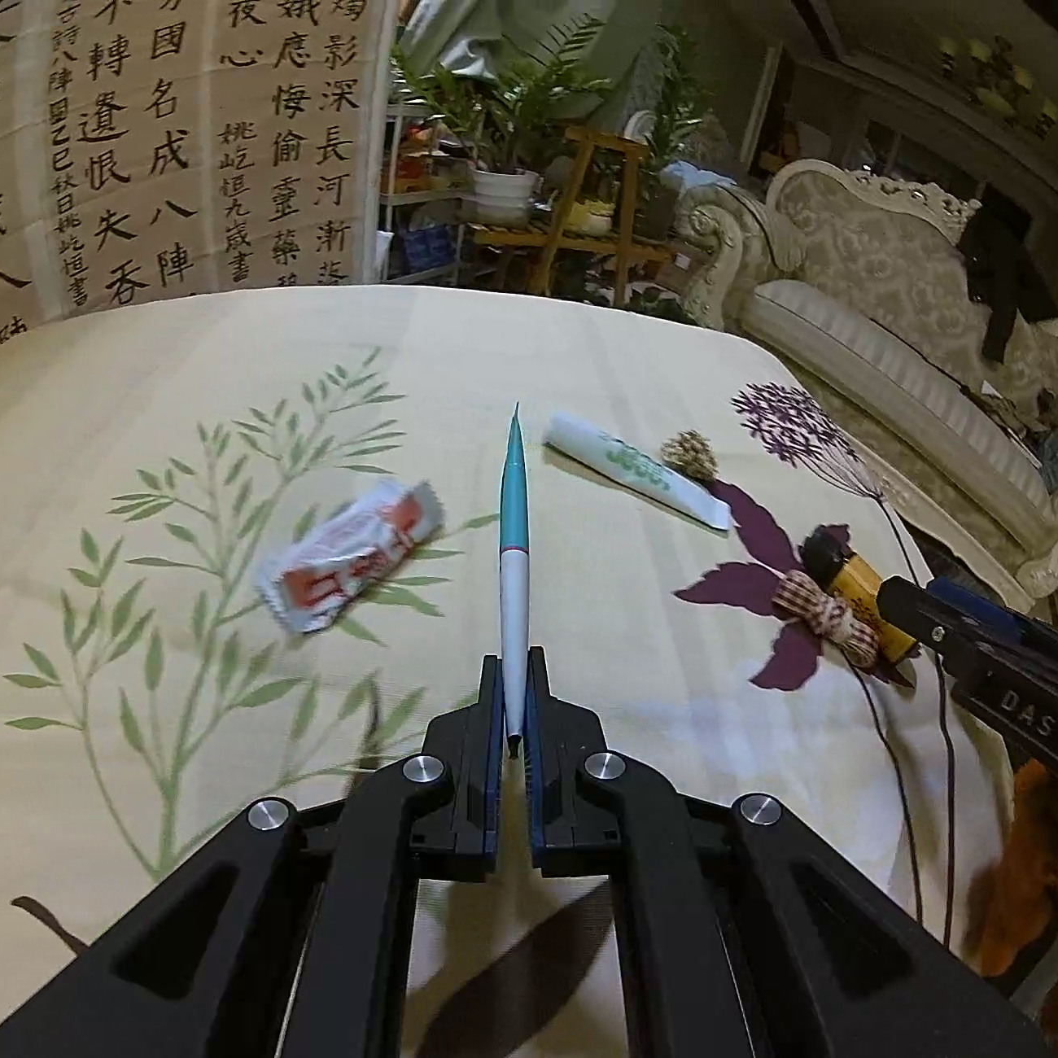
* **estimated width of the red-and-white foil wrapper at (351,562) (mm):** 27
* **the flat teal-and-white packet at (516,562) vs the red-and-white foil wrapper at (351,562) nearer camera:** flat teal-and-white packet
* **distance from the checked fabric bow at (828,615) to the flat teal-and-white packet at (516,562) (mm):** 137
